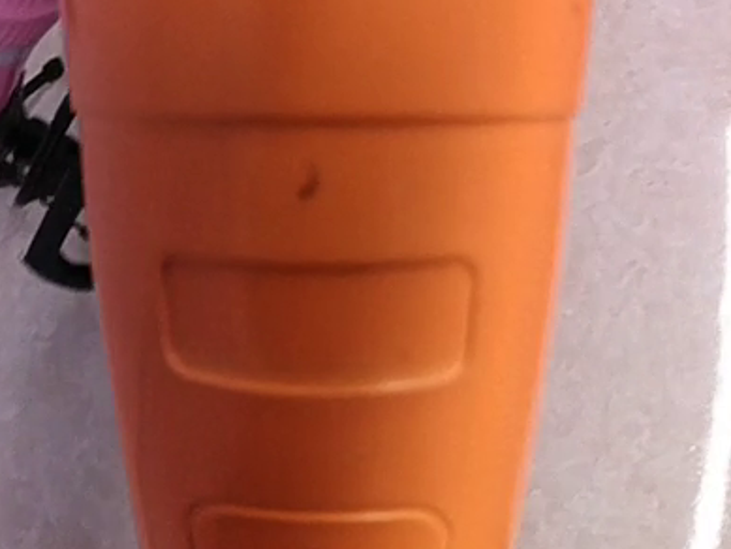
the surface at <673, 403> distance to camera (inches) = 12.2
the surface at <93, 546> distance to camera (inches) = 13.9
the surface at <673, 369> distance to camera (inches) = 12.5
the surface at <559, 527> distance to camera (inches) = 12.0
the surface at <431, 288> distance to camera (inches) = 1.9
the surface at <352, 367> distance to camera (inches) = 1.9
